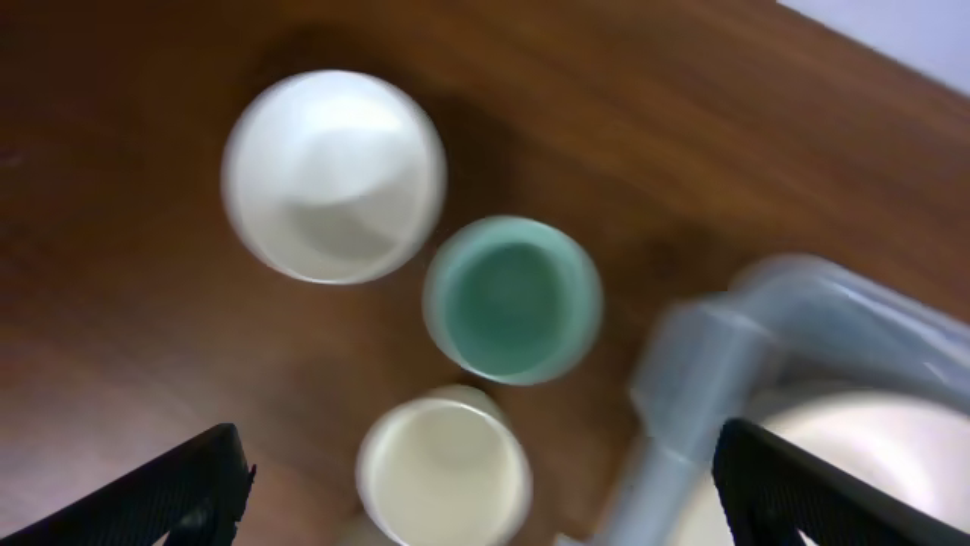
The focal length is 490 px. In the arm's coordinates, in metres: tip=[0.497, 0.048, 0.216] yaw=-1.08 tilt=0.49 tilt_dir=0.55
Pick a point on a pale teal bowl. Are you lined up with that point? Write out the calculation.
Pale teal bowl: pixel (513, 293)
Where the gripper would land: (495, 339)
Gap right in the picture ≈ 0.011 m
Gap up in the picture ≈ 0.029 m
Picture right, in the arm's axes = (cos(yaw), sin(yaw)) = (cos(-1.08), sin(-1.08)) = (0.471, -0.882)
Picture up, in the arm's axes = (-sin(yaw), cos(yaw)) = (0.882, 0.471)
Move = gap right * picture right + gap up * picture up = 0.011 * (0.471, -0.882) + 0.029 * (0.882, 0.471) = (0.031, 0.004) m
Target = tip + move = (0.497, 0.048) + (0.031, 0.004) = (0.528, 0.052) m
Distance to move = sqrt(0.031^2 + 0.004^2) = 0.031 m
Lined up (within 0.02 m)? 0.031 >= 0.02, so no
